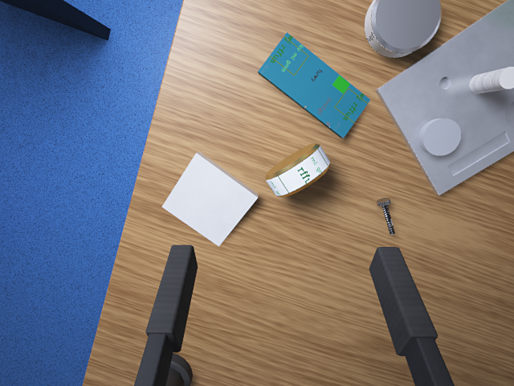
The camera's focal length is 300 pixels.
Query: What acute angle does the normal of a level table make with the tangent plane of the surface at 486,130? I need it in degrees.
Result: 90°
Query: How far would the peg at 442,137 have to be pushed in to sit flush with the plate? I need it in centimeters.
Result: 1.3 cm
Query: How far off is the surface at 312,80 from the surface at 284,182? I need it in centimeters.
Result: 15.2 cm
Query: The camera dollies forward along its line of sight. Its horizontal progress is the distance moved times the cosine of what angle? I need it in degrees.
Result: 77°
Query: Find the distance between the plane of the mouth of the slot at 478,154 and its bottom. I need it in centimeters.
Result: 0.3 cm
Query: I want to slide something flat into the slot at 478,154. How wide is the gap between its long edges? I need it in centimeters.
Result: 1.8 cm
